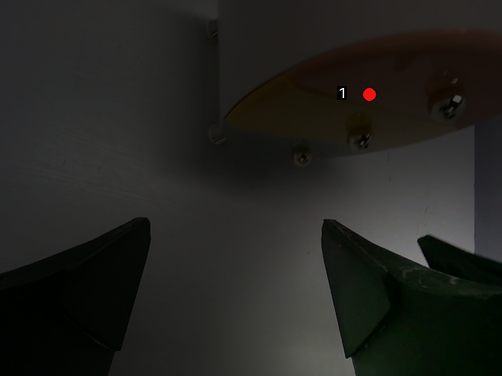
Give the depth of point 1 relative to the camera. 19.5 cm
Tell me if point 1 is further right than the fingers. yes
